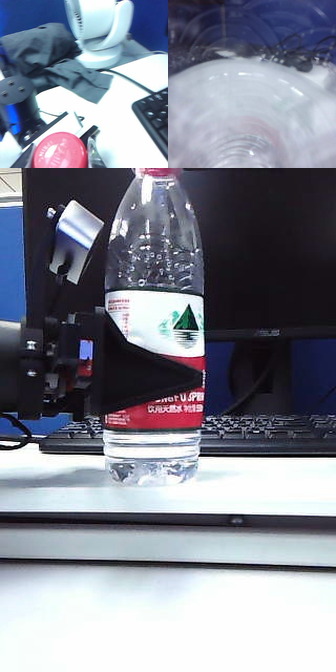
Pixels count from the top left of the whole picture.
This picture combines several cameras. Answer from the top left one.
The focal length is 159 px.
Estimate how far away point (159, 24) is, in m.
0.549
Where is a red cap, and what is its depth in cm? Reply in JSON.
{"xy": [60, 148], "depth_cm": 9.2}
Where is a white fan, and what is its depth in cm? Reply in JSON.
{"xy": [102, 31], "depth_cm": 49.9}
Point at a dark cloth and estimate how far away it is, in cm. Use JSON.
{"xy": [40, 49], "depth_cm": 45.3}
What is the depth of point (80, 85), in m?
0.439
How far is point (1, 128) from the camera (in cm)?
26.8
